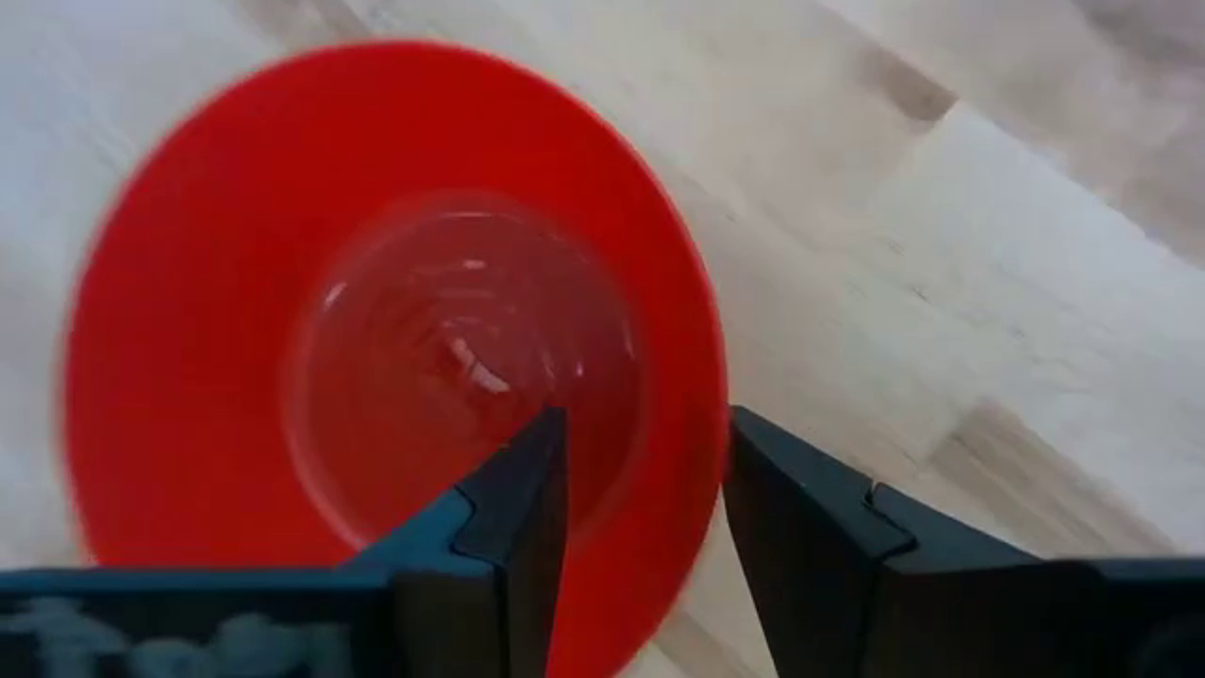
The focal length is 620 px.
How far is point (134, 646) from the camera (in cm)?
3.4
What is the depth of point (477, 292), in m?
0.140
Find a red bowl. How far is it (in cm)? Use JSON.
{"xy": [396, 266], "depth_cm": 14.2}
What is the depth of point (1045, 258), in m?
0.124
